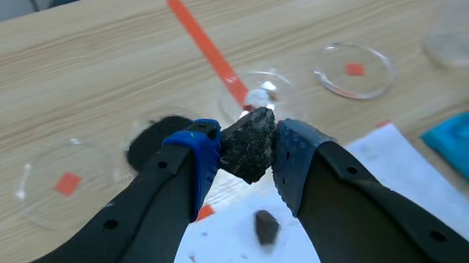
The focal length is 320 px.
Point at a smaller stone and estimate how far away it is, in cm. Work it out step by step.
Location: (266, 225)
Opposite edges: (267, 211), (267, 246)
Span in the image = 246 - 211 = 35 px
Actual span ≈ 2.9 cm
Distance = focal length * actual span / span in the image = 320 * 2.9 / 35 = 26.5 cm
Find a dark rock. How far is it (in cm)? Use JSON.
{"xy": [247, 144], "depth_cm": 14.8}
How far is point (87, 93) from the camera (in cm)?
36.7
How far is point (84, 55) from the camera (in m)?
0.40
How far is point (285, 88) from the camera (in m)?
0.37
